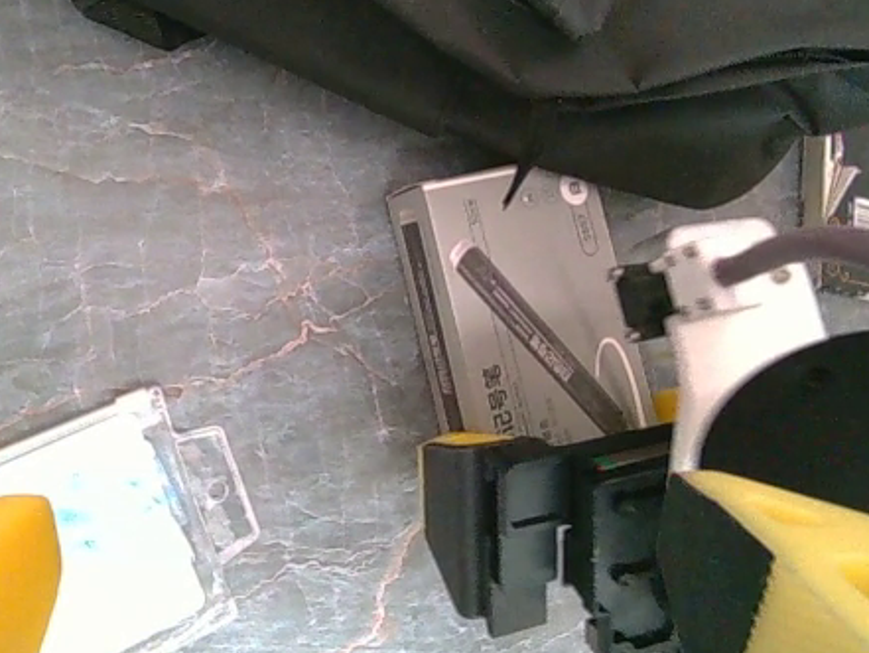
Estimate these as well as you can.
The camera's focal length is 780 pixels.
Query: Determine the left-right offset of the grey box located at (475, 344) from the fingertips.
A. 5 centimetres right B. 5 centimetres left
Result: A
Query: Is the grey box located at (475, 344) still farther away than 40 centimetres along the line the tool tip is pointing?
A. No B. Yes
Result: A
